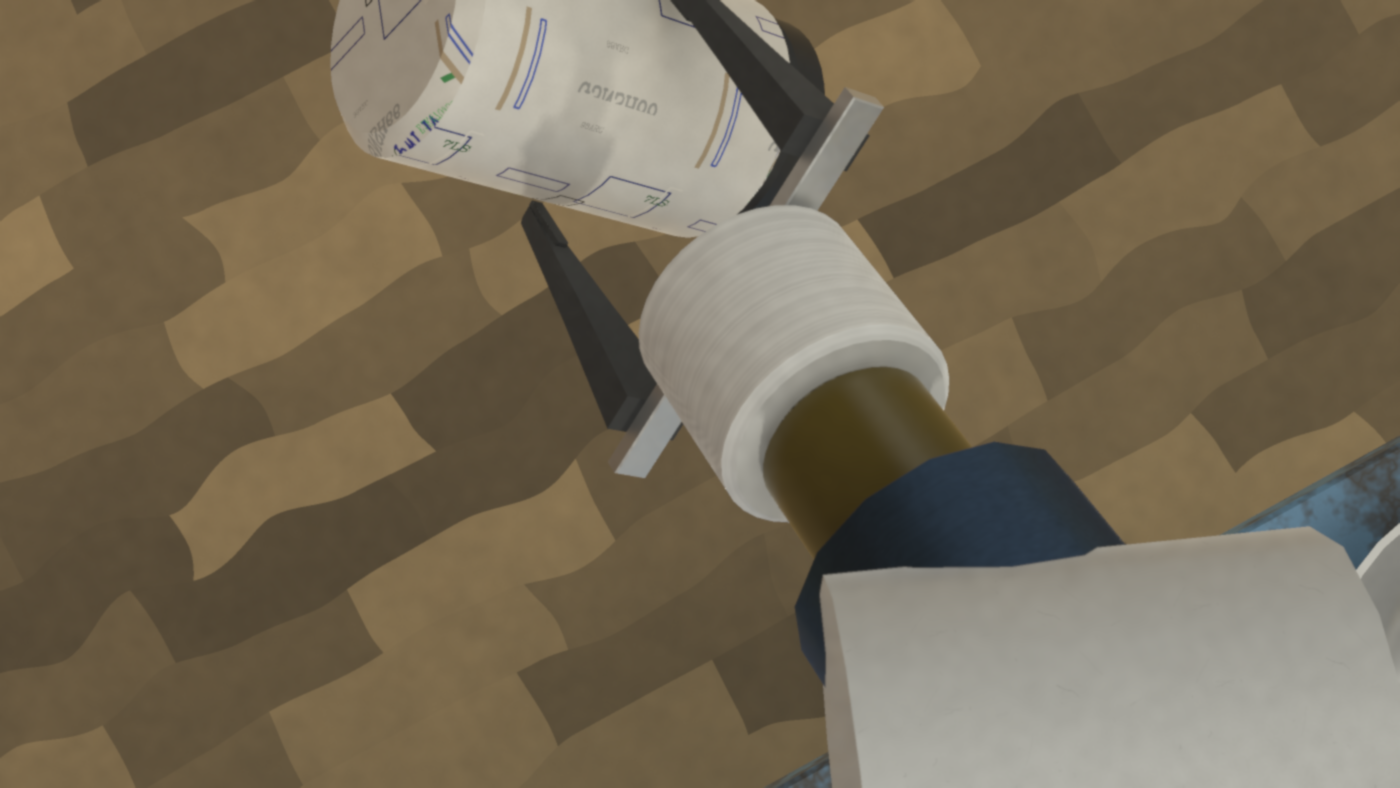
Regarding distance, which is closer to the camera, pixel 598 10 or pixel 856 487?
pixel 856 487

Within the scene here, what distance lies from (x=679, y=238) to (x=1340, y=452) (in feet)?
1.62

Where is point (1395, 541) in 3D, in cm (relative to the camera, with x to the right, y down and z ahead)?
(25.9, 5.5, 77.5)

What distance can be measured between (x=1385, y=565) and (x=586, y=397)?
30.44 inches

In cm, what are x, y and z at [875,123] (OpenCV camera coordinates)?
(12.6, -19.5, 149.7)

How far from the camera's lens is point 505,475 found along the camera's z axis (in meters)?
1.47

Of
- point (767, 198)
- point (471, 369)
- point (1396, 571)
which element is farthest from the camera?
point (471, 369)

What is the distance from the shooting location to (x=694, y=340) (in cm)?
53.7

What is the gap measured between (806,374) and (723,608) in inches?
37.64

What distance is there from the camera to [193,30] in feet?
4.92

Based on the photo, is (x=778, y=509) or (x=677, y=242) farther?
(x=677, y=242)

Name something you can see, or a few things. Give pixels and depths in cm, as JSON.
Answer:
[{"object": "jar", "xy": [566, 103], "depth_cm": 60.6}]

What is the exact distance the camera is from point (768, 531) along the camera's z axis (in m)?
1.47

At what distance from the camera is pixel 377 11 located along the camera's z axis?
0.62m

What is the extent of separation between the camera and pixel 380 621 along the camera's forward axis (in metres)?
1.46

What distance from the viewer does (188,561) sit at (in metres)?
1.46

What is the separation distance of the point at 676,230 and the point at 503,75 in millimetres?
103

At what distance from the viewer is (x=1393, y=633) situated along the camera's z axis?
2.618ft
